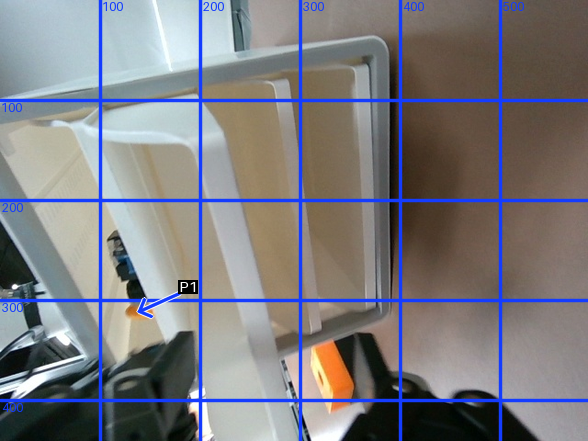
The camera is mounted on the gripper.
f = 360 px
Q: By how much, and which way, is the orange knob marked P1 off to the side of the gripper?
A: Estimate: 13.4 cm to the left.
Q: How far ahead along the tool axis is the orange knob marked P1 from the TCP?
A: The orange knob marked P1 is 15.8 cm ahead.
